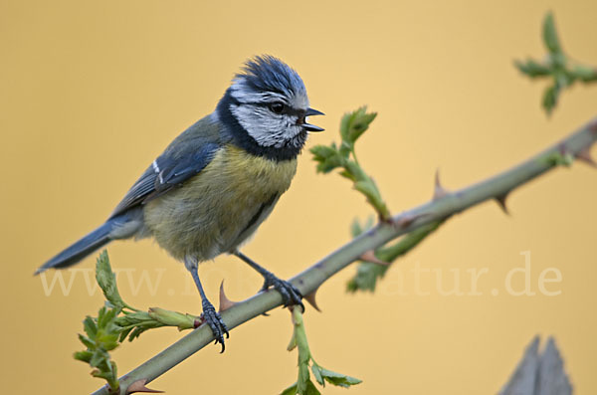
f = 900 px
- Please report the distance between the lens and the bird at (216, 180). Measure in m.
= 0.285
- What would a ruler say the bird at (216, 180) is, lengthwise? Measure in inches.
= 4.1
